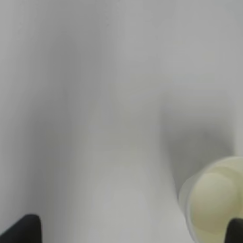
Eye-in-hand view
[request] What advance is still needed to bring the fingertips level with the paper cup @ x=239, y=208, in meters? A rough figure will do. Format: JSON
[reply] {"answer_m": 0.17}
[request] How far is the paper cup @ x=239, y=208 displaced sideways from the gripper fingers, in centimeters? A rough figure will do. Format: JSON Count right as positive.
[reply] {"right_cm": 10}
